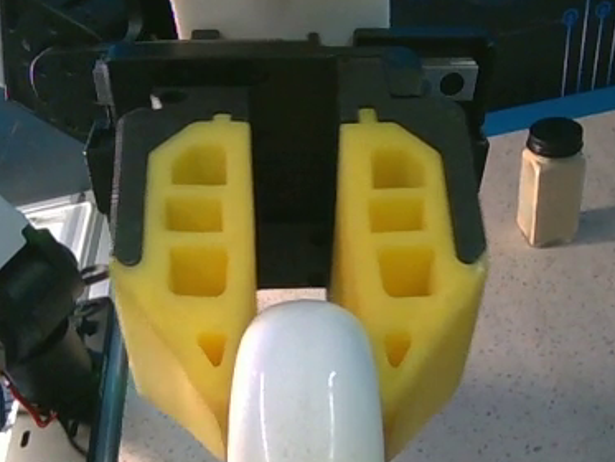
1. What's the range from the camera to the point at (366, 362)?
The point at (366, 362) sits about 0.084m away.
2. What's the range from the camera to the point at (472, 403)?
The point at (472, 403) sits about 0.461m away.
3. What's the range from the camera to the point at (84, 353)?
The point at (84, 353) sits about 0.518m away.
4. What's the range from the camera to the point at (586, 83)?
The point at (586, 83) sits about 0.791m away.
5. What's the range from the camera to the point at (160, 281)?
The point at (160, 281) sits about 0.109m away.
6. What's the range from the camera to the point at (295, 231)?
The point at (295, 231) sits about 0.170m away.
